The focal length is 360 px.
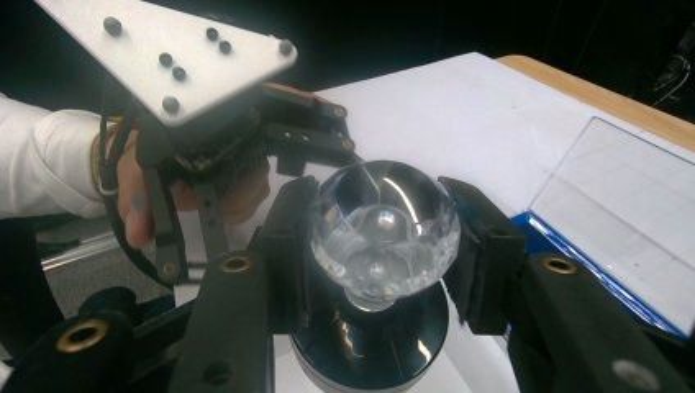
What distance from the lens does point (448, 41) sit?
137.0 centimetres

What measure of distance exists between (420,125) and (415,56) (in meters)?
1.034

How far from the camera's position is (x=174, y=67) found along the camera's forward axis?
131 millimetres

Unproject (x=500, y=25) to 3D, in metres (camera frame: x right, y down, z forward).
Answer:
(0.589, -0.655, 1.355)

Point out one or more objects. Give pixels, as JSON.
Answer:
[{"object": "clear faceted knob", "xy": [381, 215]}]

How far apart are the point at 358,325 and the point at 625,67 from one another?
1.607 m

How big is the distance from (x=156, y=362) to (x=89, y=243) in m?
1.425

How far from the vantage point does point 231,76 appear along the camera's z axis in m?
0.139

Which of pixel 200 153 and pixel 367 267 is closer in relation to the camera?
pixel 367 267

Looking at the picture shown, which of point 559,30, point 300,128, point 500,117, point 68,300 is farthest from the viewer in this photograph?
point 559,30

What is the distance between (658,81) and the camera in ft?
4.930

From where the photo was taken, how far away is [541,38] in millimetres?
1306

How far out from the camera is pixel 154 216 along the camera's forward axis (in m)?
0.160

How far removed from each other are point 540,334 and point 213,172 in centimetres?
15.6

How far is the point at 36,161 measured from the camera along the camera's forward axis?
234 mm

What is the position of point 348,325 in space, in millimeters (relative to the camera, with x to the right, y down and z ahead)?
(0, 33, 92)

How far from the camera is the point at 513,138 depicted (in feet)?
1.282

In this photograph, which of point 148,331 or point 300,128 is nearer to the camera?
point 148,331
